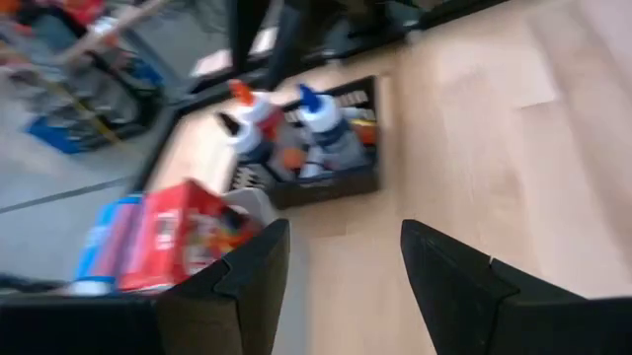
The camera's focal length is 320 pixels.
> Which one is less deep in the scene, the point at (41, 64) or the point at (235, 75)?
the point at (235, 75)
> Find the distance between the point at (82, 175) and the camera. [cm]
around 275.8 cm
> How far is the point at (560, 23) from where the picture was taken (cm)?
around 30.7 cm
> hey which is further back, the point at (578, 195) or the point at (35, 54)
the point at (35, 54)
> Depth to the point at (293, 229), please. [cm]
around 31.6 cm
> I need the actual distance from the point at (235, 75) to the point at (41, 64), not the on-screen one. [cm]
around 247.7 cm
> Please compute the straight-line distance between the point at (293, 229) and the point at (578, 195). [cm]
around 22.9 cm
